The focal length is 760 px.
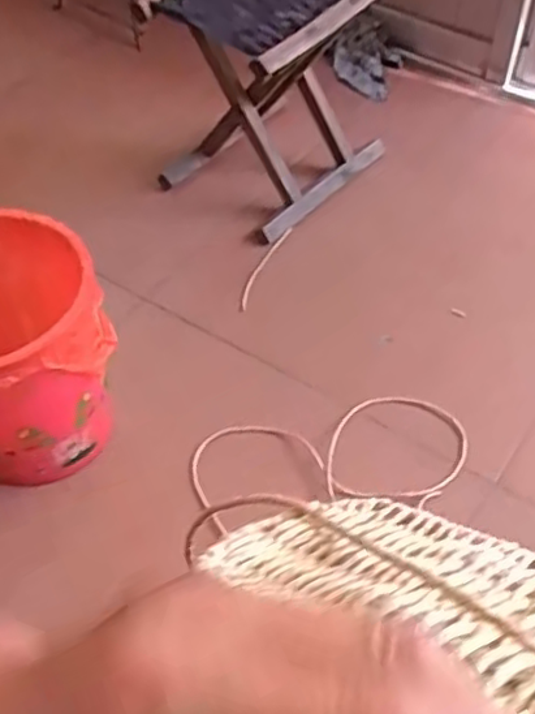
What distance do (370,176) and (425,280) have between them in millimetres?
281

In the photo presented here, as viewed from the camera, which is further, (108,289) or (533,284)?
(533,284)

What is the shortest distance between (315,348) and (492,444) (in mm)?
310

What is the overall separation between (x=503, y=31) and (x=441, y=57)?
0.410 ft

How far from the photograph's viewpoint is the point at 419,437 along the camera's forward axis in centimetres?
101.4

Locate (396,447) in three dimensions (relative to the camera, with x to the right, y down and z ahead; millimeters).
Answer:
(174, 122, 1010)

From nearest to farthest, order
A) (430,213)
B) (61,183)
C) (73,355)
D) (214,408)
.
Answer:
(73,355) → (214,408) → (430,213) → (61,183)

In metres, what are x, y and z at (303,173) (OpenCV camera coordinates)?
(0.069, -0.328, 1.441)

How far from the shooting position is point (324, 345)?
1.164 metres

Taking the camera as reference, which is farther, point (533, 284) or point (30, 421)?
point (533, 284)

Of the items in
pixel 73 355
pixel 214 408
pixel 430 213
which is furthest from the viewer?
pixel 430 213

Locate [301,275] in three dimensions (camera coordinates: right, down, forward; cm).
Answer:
(5.4, -12.4, 121.4)

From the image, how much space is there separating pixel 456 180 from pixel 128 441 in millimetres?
761

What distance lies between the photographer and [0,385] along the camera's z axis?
2.635 feet

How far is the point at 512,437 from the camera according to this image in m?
1.009

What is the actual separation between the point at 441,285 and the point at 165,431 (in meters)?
0.476

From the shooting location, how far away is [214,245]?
1280 mm

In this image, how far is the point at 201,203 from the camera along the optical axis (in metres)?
1.345

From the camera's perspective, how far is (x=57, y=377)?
0.845 meters

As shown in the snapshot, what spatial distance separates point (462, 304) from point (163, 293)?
1.499 feet

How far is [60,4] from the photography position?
6.200ft

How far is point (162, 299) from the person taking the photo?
118.4 cm
